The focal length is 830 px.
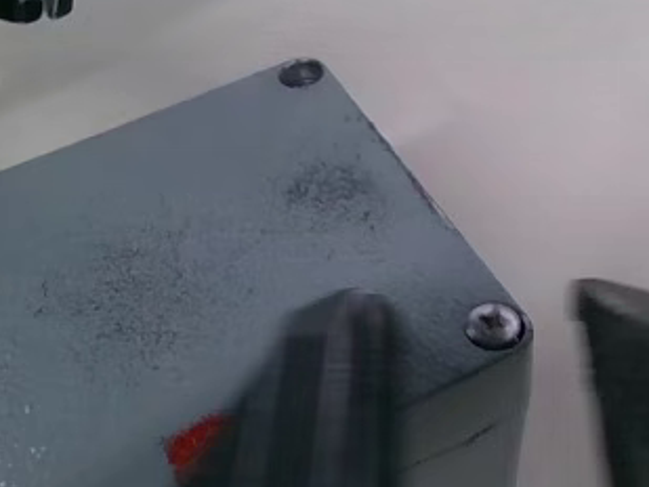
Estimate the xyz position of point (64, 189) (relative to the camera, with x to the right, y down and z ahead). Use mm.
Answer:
(-39, -8, 128)

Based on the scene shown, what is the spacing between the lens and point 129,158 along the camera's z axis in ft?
0.43

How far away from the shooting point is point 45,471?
96 millimetres

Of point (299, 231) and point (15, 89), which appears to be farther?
point (15, 89)

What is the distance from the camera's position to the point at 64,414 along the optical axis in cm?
10.2

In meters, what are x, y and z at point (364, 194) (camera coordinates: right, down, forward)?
(0.006, -0.007, 0.121)

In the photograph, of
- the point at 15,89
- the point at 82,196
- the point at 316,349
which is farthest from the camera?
the point at 15,89

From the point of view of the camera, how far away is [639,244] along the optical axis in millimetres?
166

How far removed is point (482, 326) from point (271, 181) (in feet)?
0.14

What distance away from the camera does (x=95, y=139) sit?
0.445 ft

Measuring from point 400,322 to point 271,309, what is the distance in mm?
18

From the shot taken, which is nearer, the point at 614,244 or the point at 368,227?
the point at 368,227

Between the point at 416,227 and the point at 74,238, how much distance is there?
0.160 feet

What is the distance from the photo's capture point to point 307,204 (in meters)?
0.12

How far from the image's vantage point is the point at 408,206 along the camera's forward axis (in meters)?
0.12

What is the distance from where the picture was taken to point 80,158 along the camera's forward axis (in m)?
0.13

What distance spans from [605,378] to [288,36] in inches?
6.49

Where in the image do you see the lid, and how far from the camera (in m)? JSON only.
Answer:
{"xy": [175, 297], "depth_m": 0.112}
